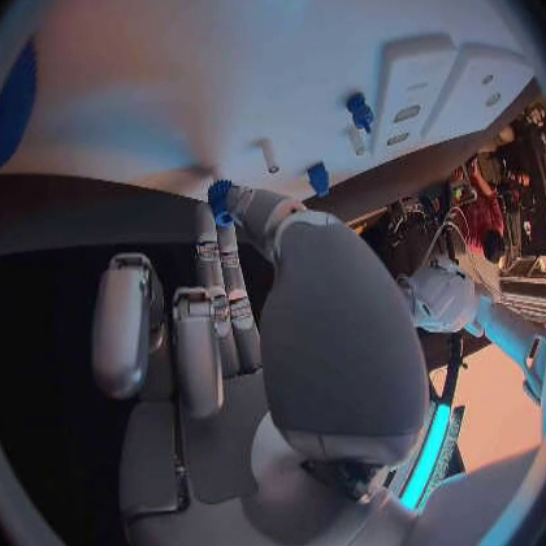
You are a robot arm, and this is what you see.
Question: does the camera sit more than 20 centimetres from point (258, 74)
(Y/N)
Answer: N.

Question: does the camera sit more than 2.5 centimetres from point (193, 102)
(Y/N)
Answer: Y.

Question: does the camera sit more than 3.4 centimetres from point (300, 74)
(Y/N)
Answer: Y.

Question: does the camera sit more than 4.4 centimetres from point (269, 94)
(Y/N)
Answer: Y.

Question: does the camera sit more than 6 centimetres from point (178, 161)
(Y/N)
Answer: Y.

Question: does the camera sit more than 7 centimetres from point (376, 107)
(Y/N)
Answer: Y.

